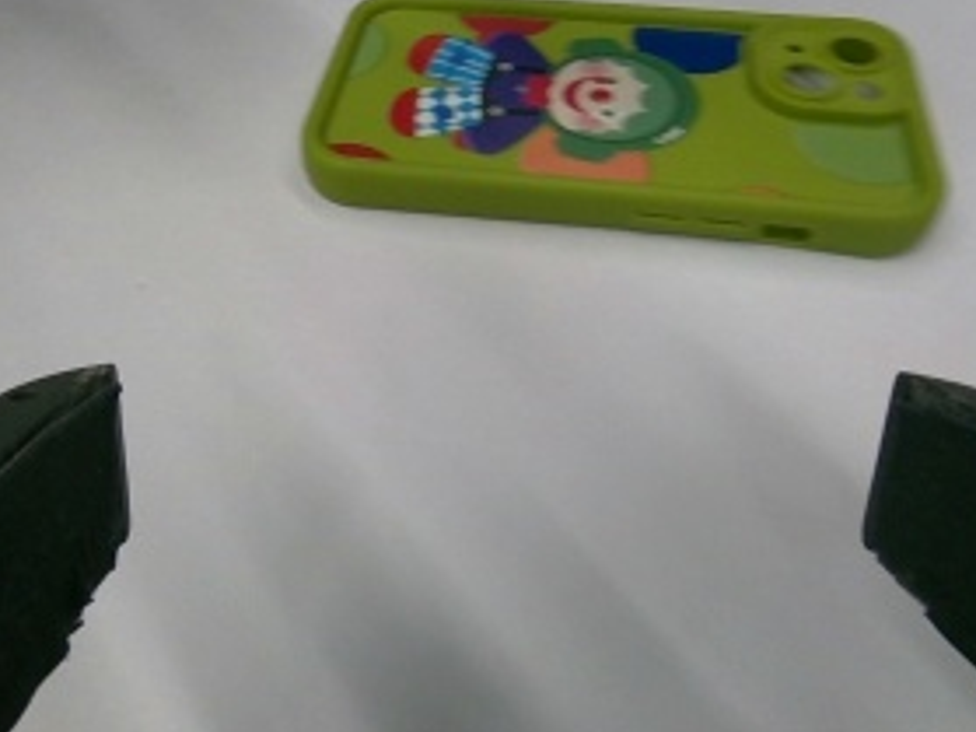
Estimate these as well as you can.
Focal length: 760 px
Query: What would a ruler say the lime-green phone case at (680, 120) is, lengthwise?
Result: Best guess, 14.8 cm.
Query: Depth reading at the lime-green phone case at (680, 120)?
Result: The camera is 18.7 cm from the lime-green phone case at (680, 120).
